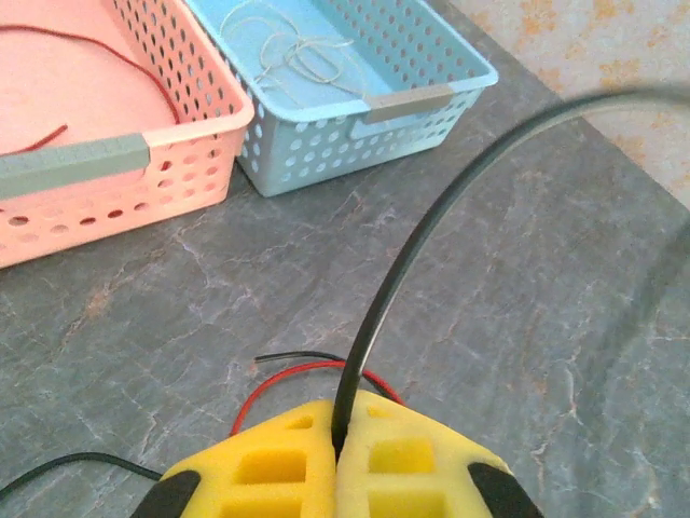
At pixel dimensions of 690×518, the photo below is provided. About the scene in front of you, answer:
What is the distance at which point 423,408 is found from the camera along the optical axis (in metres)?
0.259

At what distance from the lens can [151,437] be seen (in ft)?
0.690

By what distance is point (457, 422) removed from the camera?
25.9cm

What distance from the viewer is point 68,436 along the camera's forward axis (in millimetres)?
201

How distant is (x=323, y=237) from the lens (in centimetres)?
30.7

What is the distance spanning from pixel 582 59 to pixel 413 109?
1.346 ft

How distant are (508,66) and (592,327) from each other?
36.4 cm

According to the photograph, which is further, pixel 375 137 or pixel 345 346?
pixel 375 137

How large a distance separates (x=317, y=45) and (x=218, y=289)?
0.298 meters

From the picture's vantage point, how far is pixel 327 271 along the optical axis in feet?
0.962

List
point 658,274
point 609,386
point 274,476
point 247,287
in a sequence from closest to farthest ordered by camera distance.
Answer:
point 274,476
point 247,287
point 609,386
point 658,274

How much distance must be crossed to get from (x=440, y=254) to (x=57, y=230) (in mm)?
253

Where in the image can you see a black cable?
(431, 227)

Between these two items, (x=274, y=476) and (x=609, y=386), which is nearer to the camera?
(x=274, y=476)

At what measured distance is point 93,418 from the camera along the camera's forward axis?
20.8cm

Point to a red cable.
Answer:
[276,377]

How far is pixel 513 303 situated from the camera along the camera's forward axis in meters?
0.324

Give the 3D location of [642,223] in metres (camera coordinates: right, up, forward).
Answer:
(0.309, 0.037, 0.430)

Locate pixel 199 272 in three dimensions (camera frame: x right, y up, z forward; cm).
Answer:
(-8.8, -0.8, 26.6)
